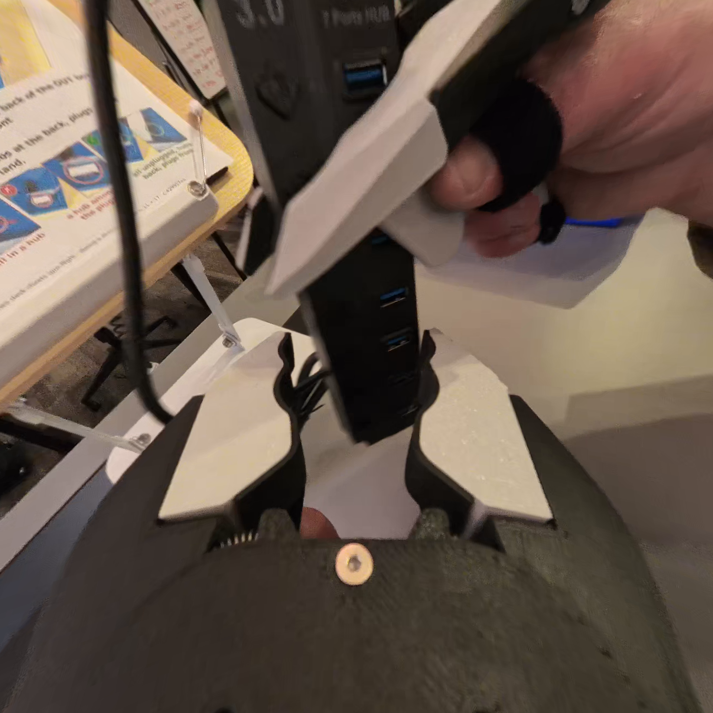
Camera distance of the instruction sheet located at (77, 200)?
18.2 cm
How much greater is the camera distance to the point at (583, 379) than to the point at (104, 625)?
18.3 cm
So is the long black hub located at (366, 347) further from the camera than 22 cm, would you say? Write 1 for yes and 0 for no.
0
Guess how far the point at (82, 142) is from the lens.
19.1 cm
I'd like the distance from the camera to the point at (654, 281).
26.0 cm
